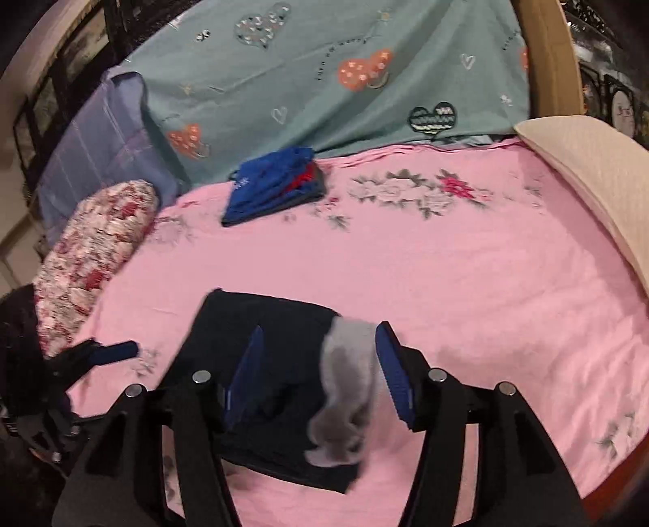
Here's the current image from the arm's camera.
### Of the spot at 354,444 and the spot at 180,206, is the latter farther from the camera? (yes/no)
Yes.

### the camera and the spot at 395,145 more than 9 inches apart? (yes/no)
Yes.

### Ranking the spot at 408,243 and the spot at 290,417 by distance from the camera, which comes out farther?
The spot at 408,243.

### depth from camera for the spot at 333,159
24.0 inches.

### Can you estimate how far the spot at 395,145 is from the spot at 180,206?
27.3 inches.

